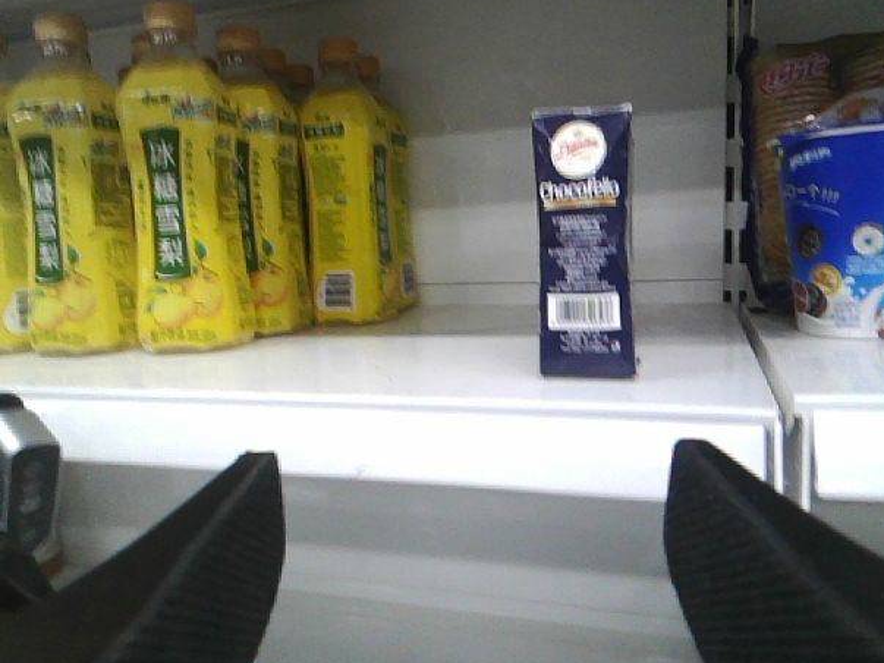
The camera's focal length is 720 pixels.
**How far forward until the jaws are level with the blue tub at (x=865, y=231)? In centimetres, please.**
24.5 cm

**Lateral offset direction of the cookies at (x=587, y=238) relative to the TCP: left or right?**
right

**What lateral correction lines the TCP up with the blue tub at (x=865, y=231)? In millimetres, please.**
193 mm to the right

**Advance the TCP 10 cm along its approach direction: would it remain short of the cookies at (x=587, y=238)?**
yes

